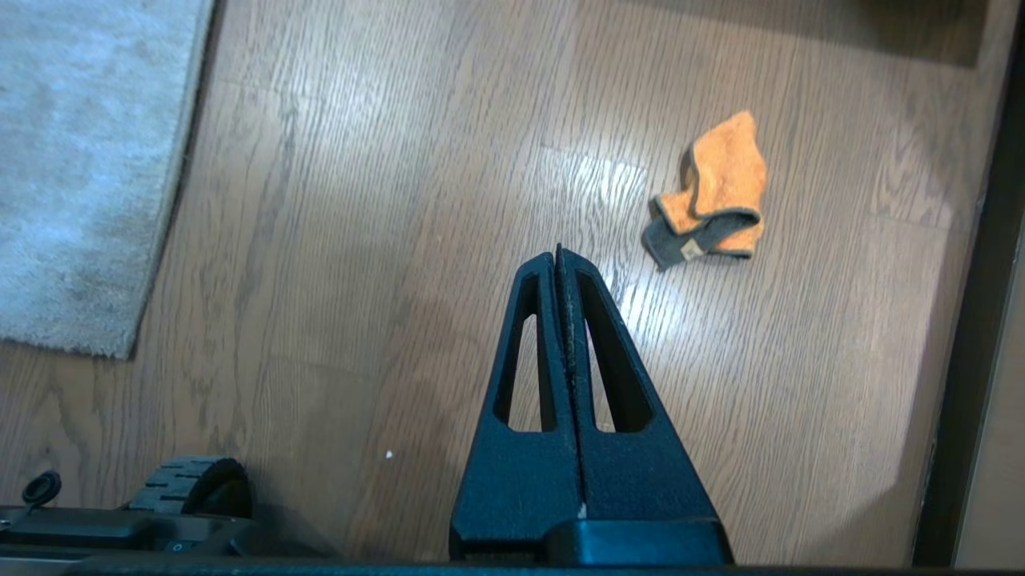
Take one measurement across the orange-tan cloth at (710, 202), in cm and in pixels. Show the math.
True span ~ 13.7 cm
Opposite edges: (708, 131), (713, 252)
Apparent span = sqrt((713 - 708)**2 + (252 - 131)**2) = 121 px
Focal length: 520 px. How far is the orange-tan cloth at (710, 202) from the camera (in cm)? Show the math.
Distance = focal length * true span / apparent span = 520 * 13.7 / 121 = 58.9 cm
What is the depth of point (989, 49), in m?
0.601
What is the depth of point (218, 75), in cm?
60.2
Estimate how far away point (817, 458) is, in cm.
56.7
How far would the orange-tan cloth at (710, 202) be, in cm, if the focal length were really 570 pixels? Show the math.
Distance = focal length * true span / apparent span = 570 * 13.7 / 121 = 64.5 cm
